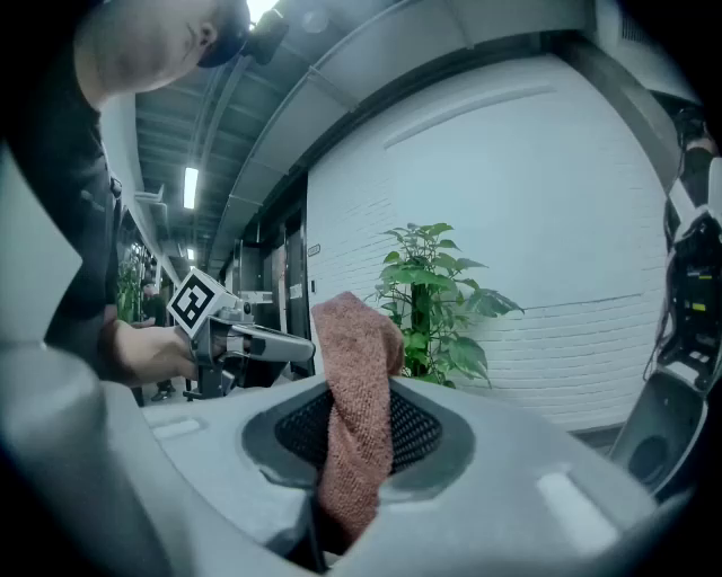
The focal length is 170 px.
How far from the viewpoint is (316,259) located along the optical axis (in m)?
2.060

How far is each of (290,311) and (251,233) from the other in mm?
2259

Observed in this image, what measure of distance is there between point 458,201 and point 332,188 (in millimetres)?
1501

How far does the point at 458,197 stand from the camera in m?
1.042

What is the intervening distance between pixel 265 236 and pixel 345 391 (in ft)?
13.209

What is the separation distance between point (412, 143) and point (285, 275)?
8.453ft

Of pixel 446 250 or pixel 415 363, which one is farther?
pixel 446 250

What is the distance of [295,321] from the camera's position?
265.5cm

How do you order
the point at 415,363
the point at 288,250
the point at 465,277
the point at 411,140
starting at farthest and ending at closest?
1. the point at 288,250
2. the point at 411,140
3. the point at 465,277
4. the point at 415,363

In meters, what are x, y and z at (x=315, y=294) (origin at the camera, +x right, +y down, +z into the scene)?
(-0.583, 0.076, 2.069)

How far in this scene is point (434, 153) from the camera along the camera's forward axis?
1128mm

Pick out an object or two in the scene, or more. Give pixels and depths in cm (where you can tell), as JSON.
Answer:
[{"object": "plant", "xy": [434, 299]}, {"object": "reddish-brown cloth", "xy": [355, 410], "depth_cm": 7.1}]

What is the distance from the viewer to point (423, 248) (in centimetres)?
92.9

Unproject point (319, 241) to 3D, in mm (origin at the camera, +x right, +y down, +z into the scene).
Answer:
(-524, -579, 2028)

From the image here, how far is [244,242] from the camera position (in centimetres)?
302.6

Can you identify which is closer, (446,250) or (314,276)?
(446,250)

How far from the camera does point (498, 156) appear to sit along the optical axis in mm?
828

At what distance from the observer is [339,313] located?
0.100 metres
